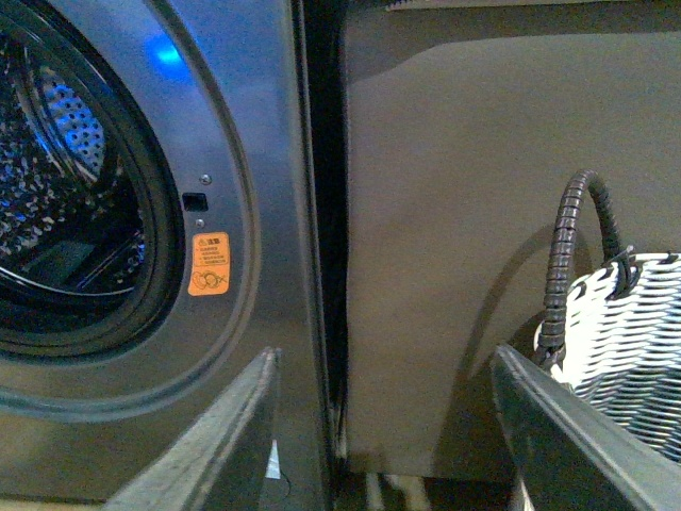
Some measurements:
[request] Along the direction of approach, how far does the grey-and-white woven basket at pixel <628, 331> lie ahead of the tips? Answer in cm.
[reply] around 19 cm
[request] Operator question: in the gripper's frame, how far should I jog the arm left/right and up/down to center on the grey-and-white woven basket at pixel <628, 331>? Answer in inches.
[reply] right by 9 in; down by 6 in
